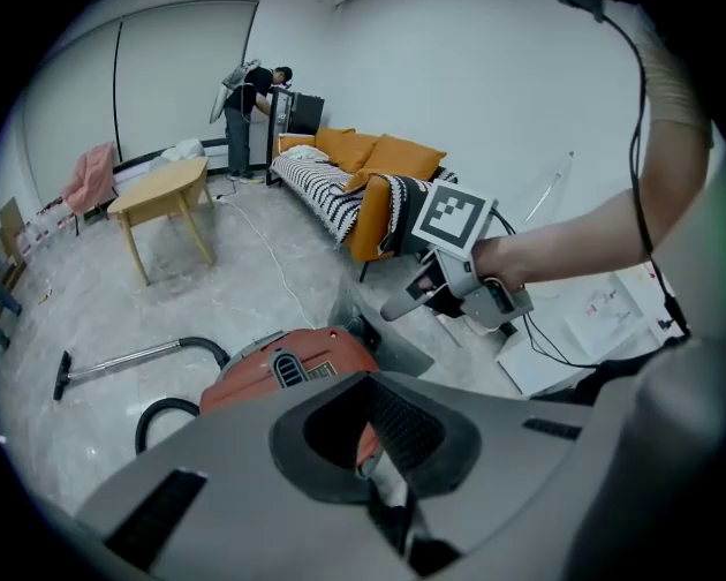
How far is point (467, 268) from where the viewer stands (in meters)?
0.15

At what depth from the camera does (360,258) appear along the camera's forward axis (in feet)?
2.76

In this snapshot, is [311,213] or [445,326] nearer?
[445,326]

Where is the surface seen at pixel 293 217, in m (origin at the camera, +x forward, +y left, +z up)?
(1.300, 0.563, 0.590)

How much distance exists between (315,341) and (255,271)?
31.77 inches

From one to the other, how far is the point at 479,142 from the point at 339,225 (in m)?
0.99

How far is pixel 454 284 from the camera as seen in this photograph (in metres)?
0.16

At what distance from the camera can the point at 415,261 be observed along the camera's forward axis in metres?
1.29

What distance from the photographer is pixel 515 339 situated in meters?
0.81

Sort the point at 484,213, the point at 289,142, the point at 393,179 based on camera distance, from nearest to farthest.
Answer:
the point at 484,213, the point at 393,179, the point at 289,142

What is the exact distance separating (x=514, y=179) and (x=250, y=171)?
8.263ft

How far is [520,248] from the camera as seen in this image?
0.460 feet

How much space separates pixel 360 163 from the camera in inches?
43.37

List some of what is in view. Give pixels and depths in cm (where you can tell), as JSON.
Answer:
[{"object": "vacuum", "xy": [285, 369], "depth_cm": 17.9}, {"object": "person", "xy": [239, 105]}, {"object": "wooden table", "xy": [164, 189]}]

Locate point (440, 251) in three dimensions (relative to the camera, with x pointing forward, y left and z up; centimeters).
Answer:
(16.5, -7.8, 3.9)

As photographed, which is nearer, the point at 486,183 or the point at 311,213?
the point at 486,183

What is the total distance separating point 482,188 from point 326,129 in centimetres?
157.8

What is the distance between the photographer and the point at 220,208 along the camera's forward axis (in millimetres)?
1199
